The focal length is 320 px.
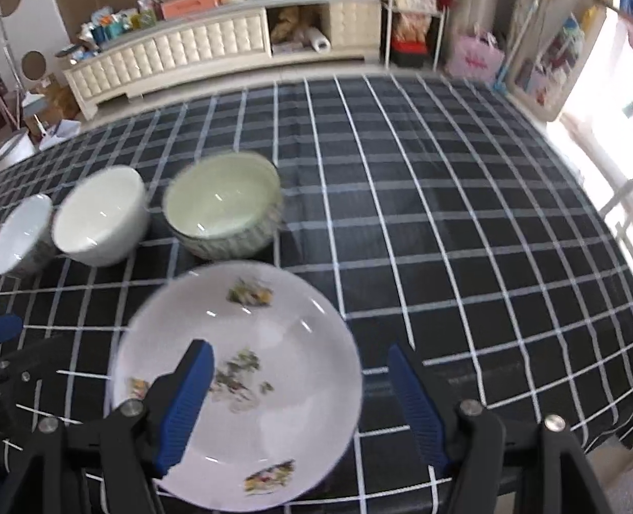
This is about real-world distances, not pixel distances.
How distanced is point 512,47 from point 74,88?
2447 millimetres

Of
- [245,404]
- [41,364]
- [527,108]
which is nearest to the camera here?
[41,364]

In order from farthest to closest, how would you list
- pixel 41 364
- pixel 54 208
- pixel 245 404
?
1. pixel 54 208
2. pixel 245 404
3. pixel 41 364

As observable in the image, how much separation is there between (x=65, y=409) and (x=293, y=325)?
0.753ft

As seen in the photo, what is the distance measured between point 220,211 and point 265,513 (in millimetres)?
263

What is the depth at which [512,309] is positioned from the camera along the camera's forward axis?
23.8 cm

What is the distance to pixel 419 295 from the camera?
0.821 ft

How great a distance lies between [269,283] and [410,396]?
0.155 metres

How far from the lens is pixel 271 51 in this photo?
1.364m

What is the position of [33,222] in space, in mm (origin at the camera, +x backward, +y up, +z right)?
(-275, 47, -359)

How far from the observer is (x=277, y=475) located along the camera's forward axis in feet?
0.529

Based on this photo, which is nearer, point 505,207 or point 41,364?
point 41,364

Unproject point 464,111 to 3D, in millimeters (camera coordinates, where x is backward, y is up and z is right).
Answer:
(-414, 228, 234)

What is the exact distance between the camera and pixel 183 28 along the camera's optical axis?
111.5cm

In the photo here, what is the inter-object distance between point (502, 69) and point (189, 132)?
1729 mm

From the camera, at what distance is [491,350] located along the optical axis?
21.9 cm

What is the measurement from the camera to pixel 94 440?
57mm

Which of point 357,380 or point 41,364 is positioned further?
point 357,380

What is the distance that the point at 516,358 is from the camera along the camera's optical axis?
21.3 cm

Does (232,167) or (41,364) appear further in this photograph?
(232,167)

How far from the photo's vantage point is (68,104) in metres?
1.328

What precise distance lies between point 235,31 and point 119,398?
5.275ft

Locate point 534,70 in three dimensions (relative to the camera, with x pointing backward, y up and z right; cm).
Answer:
(-125.8, 109.8, 130.2)
